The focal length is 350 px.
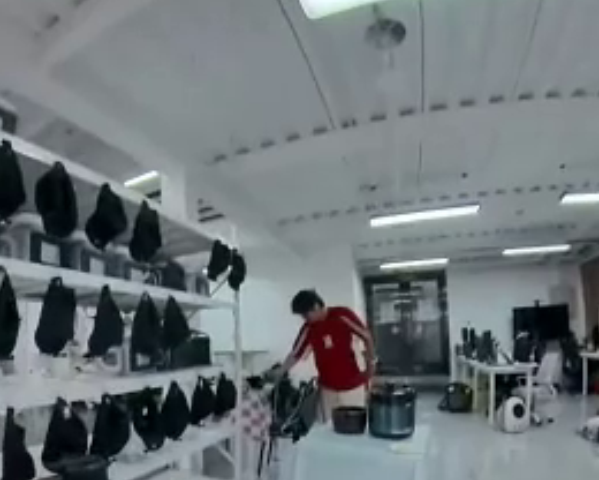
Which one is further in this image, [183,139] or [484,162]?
[484,162]

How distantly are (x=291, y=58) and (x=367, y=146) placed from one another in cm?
111.3

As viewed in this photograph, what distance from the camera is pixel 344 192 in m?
4.468

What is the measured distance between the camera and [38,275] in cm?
89.1

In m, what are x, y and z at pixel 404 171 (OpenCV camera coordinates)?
(1.149, -0.746, 4.009)

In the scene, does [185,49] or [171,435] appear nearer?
[171,435]

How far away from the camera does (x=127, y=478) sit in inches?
42.39

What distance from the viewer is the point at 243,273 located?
238.5 cm

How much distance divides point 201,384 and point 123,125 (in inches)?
72.97

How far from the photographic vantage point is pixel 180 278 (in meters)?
2.038

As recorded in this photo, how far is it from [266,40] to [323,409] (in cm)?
271.1

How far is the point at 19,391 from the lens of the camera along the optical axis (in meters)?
0.738

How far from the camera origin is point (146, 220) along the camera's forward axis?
4.769ft

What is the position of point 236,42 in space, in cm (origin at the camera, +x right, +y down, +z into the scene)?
(-32.4, -123.9, 209.4)

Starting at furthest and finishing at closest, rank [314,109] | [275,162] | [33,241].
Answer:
[275,162], [314,109], [33,241]

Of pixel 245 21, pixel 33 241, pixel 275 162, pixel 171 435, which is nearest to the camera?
pixel 33 241

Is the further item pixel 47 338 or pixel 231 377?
pixel 231 377

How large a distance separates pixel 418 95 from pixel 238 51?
1428mm

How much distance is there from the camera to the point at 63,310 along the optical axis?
3.011 ft

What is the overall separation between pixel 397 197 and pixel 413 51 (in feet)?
8.272

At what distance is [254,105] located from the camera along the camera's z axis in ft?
8.928

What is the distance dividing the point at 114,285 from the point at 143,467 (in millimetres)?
847

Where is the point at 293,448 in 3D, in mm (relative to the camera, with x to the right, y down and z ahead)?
(26, 1054, 1608)
